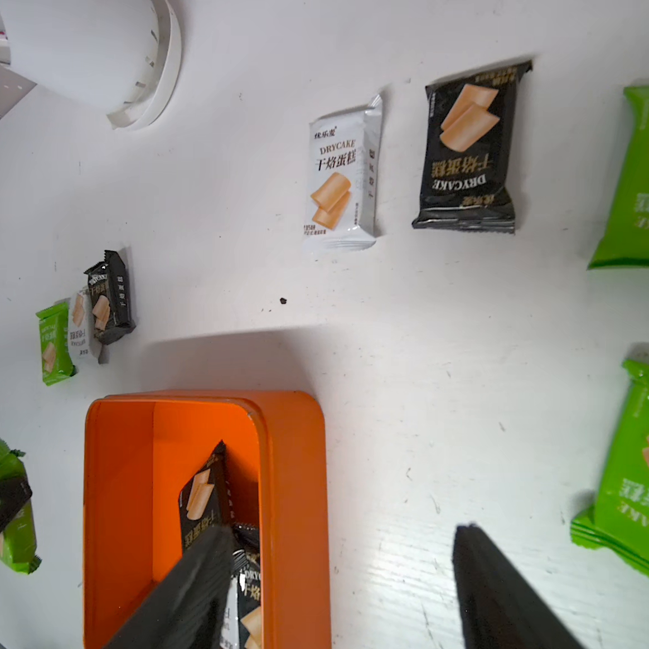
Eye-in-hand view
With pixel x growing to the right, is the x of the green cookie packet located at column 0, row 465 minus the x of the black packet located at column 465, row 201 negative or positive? Negative
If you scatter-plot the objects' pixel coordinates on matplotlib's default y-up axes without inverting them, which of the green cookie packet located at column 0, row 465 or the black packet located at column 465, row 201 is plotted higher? The green cookie packet
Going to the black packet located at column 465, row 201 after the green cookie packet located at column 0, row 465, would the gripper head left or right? Right
